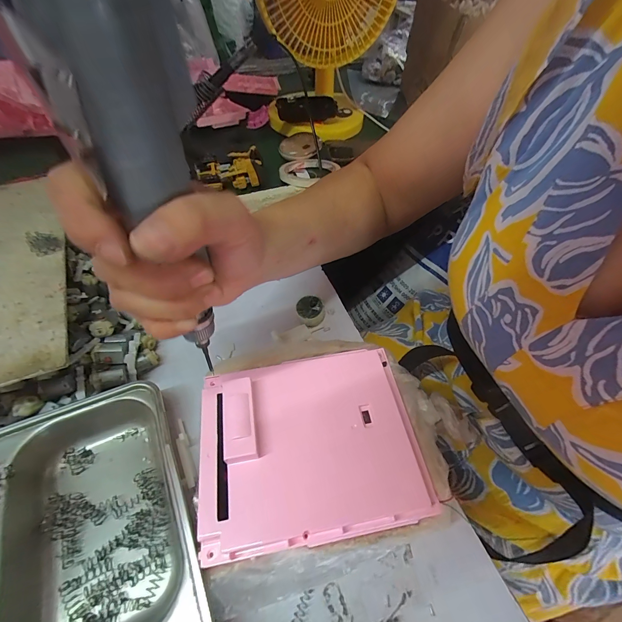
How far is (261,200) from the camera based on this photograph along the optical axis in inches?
18.27

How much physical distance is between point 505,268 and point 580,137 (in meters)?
0.077

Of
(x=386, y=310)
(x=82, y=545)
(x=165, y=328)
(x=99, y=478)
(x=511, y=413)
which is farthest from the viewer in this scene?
(x=386, y=310)

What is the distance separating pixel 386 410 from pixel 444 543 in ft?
0.347

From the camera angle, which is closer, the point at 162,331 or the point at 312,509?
the point at 162,331

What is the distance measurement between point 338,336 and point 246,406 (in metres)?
0.147

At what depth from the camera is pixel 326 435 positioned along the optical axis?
23.0cm

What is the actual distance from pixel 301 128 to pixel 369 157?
0.338 m

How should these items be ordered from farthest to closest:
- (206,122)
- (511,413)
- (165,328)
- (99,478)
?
(206,122) → (511,413) → (99,478) → (165,328)

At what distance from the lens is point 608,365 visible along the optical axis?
0.163 meters

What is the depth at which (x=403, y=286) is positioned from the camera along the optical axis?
0.880 metres

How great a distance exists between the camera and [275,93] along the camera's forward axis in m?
0.690

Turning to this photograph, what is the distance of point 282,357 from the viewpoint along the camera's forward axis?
0.927 feet

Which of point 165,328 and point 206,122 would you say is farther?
point 206,122

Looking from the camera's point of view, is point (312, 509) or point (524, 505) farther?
point (524, 505)

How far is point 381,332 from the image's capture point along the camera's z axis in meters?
0.439

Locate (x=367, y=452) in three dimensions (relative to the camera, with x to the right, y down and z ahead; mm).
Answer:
(41, 103, 227)

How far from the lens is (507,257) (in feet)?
0.676

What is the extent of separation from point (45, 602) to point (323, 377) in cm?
23.6

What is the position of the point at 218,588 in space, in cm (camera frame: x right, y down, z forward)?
(-5.7, 17.2, 19.4)

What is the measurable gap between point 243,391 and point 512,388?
194 mm

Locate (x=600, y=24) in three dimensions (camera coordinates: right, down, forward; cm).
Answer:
(15.0, -14.8, 16.2)

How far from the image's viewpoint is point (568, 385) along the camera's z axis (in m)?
0.181
